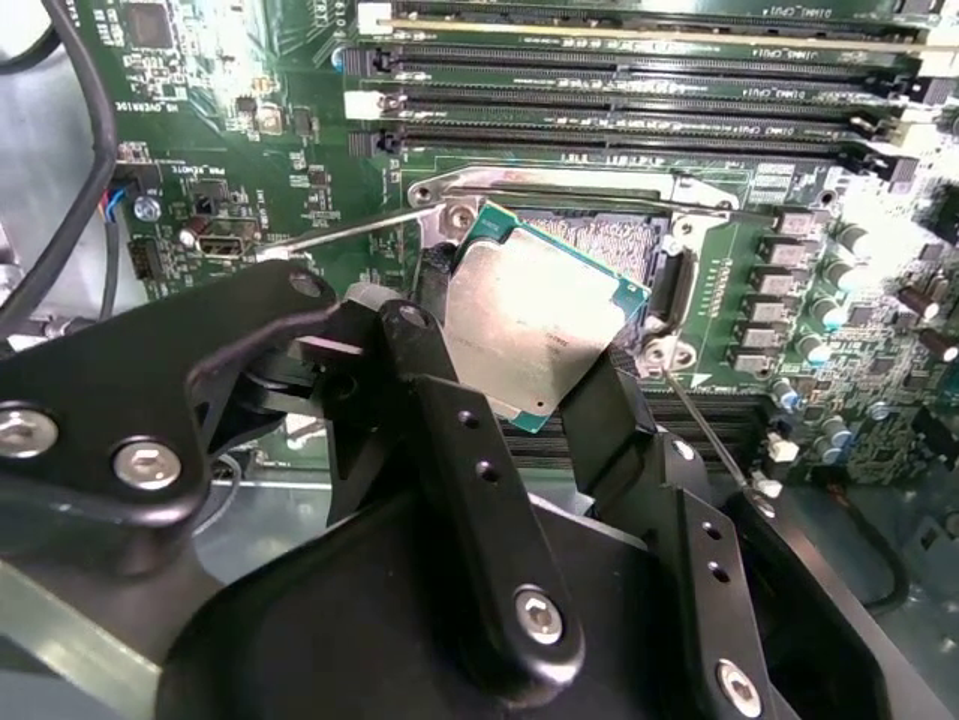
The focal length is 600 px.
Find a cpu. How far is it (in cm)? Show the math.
Location: (532, 323)
Endpoints: (448, 282), (592, 363)
Apparent span = √((592 - 448)² + (363 - 282)²) = 165 px
Actual span ≈ 4.3 cm
Distance from the camera = focal length · actual span / apparent span = 600 · 4.3 / 165 = 15.6 cm
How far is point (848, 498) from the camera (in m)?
0.242
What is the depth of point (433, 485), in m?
0.079
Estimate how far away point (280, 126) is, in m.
0.172
